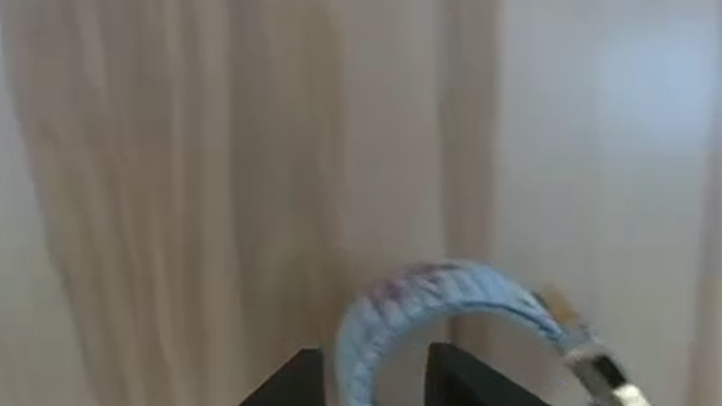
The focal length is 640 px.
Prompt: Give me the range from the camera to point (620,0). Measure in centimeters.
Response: 17.0 cm.

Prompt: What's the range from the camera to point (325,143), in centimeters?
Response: 14.2 cm.

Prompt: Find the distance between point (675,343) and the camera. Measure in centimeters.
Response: 18.7 cm.

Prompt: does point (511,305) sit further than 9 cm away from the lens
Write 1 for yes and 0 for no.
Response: 1

